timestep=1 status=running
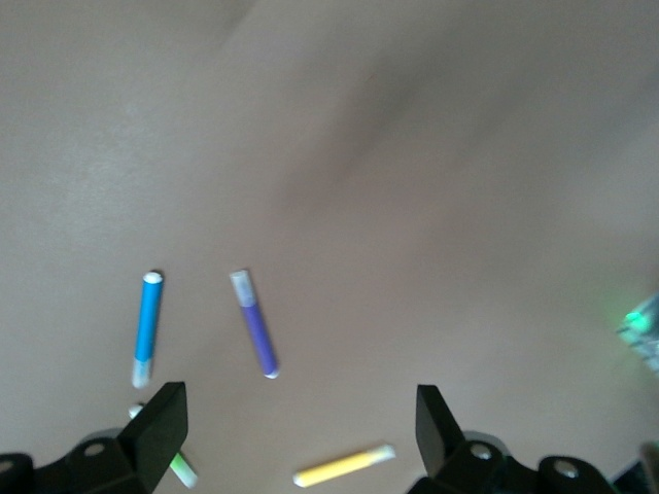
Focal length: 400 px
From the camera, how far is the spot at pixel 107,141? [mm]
339mm
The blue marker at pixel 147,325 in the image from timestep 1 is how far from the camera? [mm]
399mm
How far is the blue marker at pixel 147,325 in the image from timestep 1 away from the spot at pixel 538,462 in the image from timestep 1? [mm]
585mm
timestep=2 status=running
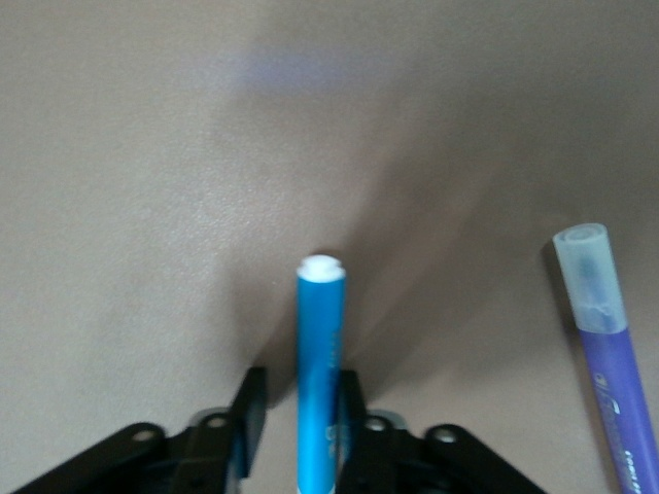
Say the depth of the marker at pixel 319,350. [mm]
142mm
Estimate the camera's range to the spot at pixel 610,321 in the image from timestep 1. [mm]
511mm
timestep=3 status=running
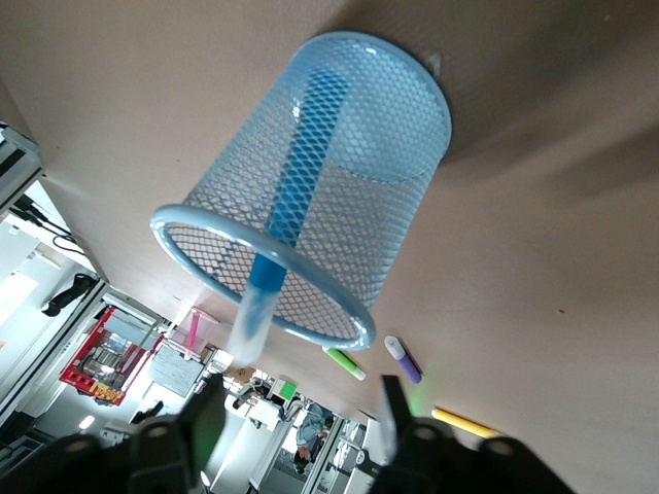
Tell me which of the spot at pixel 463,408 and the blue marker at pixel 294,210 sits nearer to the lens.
the blue marker at pixel 294,210
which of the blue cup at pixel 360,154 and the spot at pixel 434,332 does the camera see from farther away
the spot at pixel 434,332
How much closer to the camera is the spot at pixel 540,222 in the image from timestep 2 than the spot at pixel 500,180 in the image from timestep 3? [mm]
44mm
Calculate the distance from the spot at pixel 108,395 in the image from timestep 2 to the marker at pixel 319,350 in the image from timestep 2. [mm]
93mm
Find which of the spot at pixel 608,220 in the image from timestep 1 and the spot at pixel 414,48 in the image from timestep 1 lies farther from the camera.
the spot at pixel 608,220 in the image from timestep 1
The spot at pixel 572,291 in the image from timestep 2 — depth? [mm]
135mm
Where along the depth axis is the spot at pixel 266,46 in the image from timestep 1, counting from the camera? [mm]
331mm
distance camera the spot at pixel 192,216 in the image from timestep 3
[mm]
122mm
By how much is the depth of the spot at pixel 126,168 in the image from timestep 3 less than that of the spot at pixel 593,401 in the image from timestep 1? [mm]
174mm
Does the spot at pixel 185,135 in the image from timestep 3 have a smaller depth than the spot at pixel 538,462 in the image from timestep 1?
yep
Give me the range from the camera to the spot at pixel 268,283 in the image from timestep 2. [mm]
146mm
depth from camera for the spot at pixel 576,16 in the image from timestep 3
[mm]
114mm
